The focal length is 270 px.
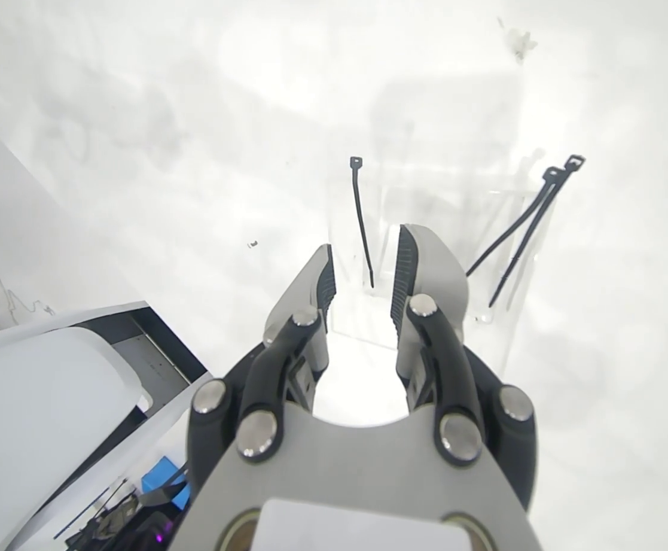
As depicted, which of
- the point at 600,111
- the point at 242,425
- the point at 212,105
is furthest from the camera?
the point at 212,105

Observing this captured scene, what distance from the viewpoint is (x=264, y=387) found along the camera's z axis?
7.2 centimetres

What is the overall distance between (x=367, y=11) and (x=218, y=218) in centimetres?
18.1

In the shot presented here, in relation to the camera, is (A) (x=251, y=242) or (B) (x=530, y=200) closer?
(B) (x=530, y=200)

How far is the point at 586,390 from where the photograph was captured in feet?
0.49

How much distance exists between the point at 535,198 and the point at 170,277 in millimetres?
337

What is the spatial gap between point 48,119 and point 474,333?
0.44 m

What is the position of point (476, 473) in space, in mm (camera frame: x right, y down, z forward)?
(30, 40, 57)

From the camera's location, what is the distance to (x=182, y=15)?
0.534 ft

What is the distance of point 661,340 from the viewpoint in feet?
0.40

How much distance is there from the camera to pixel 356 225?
0.17m

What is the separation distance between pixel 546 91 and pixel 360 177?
0.320 ft

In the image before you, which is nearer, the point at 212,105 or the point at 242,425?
the point at 242,425

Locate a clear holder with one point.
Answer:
[452,207]

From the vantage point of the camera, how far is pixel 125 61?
0.660 ft

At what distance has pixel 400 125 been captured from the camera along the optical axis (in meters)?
0.13

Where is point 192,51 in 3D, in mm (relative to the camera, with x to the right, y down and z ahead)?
(-93, -149, 171)

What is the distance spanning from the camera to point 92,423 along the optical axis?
1.202 ft
